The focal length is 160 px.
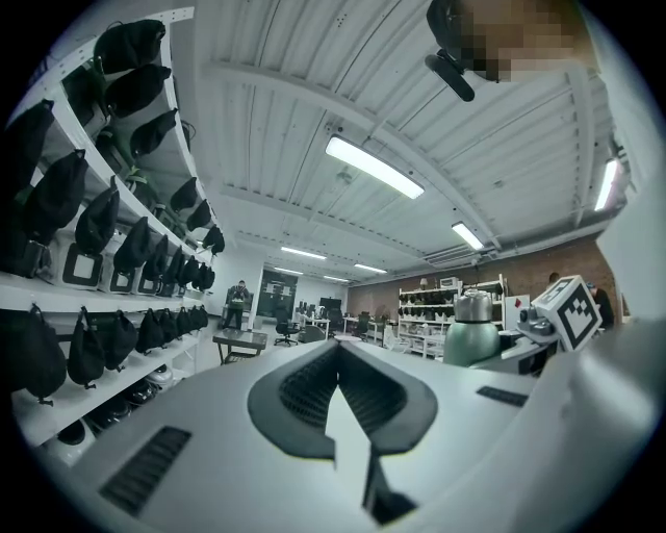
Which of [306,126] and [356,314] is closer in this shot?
[306,126]

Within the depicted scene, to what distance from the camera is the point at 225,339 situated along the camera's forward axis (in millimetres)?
1463

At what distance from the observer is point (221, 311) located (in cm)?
398.4

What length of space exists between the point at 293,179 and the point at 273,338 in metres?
3.992

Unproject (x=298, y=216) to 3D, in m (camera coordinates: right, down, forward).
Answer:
(-0.689, -0.909, 2.778)

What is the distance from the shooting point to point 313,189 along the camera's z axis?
2330 mm

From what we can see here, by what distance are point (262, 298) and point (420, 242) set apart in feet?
16.253

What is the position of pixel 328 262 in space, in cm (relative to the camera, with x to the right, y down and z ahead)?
(-22.9, -7.8, 492.4)

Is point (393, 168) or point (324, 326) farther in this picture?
point (324, 326)

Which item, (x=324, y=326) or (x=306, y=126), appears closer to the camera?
(x=306, y=126)

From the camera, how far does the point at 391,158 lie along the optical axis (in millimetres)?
1623

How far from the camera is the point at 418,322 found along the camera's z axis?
3.928 m

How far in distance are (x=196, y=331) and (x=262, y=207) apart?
237.1 centimetres

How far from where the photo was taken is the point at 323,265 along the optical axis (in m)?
5.021

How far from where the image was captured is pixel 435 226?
2.846m

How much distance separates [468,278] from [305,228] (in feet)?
14.336

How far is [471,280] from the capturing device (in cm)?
333.8

